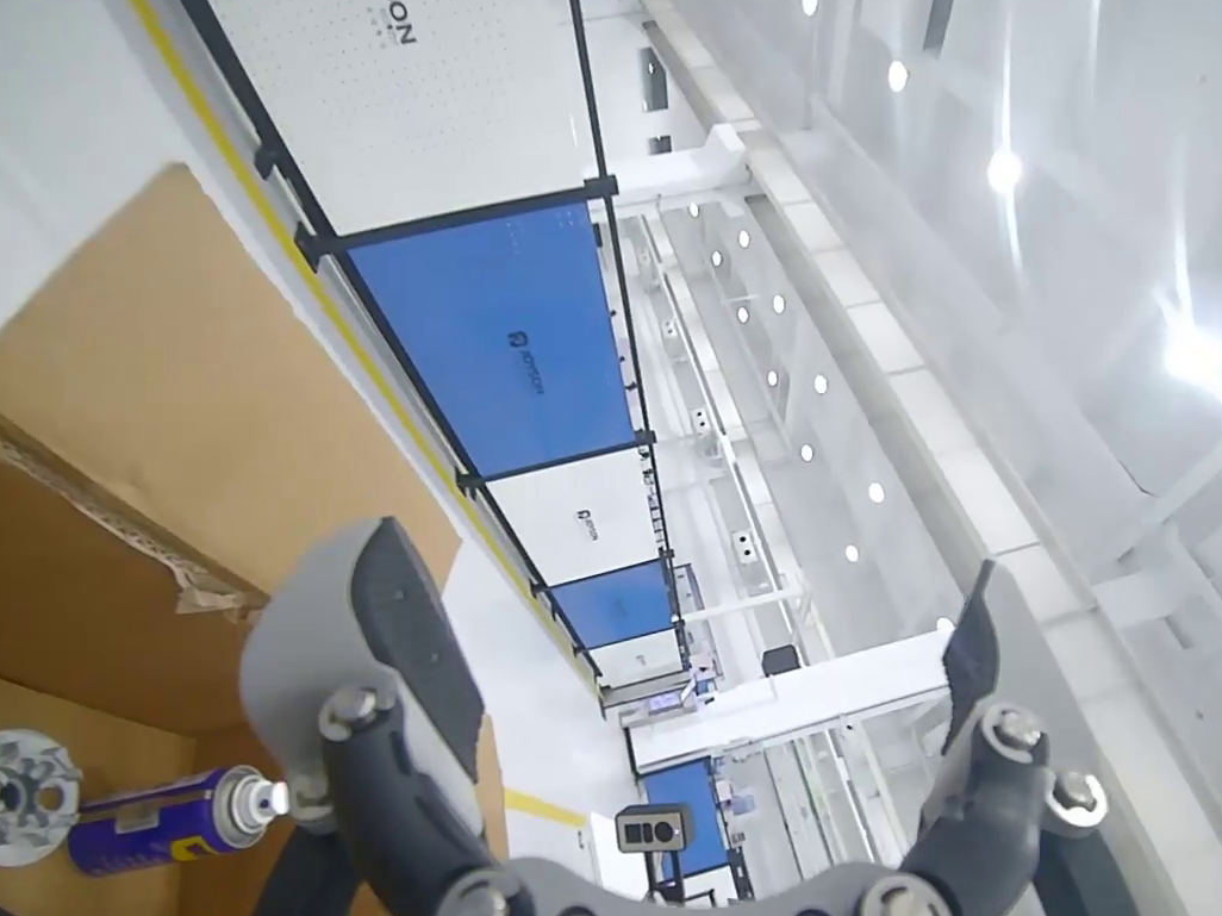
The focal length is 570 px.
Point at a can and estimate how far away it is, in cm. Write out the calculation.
Position in the image: (151, 828)
Opposite edges: (170, 784), (186, 862)
Size in the image = sqrt((186 - 170)**2 + (862 - 784)**2) = 80 px
Physical size ~ 4.1 cm
Distance = focal length * physical size / size in the image = 570 * 4.1 / 80 = 29.2 cm
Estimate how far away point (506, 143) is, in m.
1.892
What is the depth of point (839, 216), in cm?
614.6
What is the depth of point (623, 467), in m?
3.403
